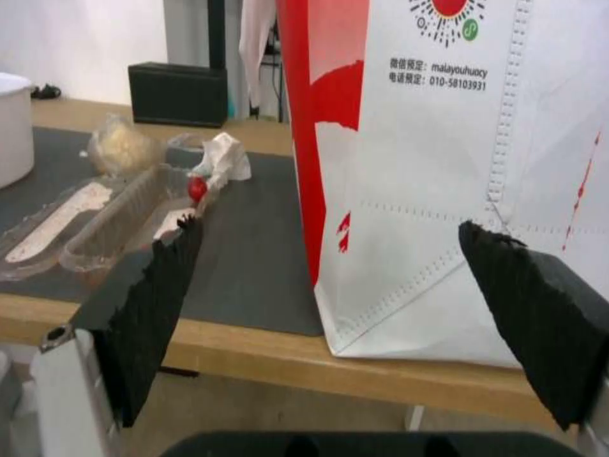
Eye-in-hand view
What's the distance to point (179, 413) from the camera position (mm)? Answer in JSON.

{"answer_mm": 1048}

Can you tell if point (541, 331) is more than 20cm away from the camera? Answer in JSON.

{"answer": false}

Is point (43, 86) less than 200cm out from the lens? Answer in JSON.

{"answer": true}

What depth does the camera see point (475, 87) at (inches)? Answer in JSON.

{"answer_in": 7.5}

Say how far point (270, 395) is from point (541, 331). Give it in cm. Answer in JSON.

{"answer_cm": 116.9}

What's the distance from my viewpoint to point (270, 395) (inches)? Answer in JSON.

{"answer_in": 45.3}

